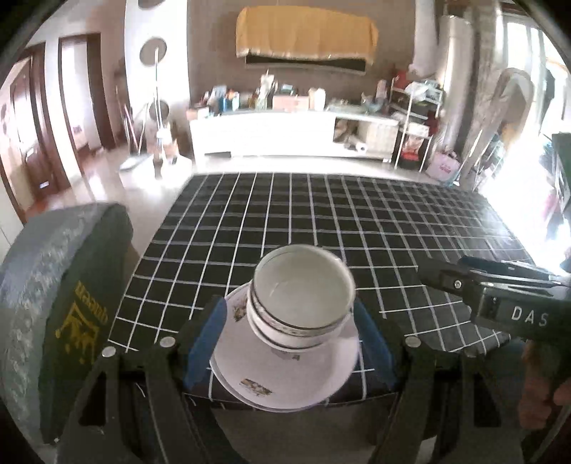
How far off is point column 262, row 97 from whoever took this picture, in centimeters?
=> Roughly 137.7 centimeters from the viewpoint.
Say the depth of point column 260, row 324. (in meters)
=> 0.198 meters from the camera.
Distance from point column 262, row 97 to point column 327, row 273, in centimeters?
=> Best guess: 161.1 centimeters.
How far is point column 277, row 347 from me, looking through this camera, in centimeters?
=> Estimated at 20.6 centimeters.
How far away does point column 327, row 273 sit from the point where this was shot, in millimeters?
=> Depth: 215 millimeters.
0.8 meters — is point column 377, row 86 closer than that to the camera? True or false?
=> False
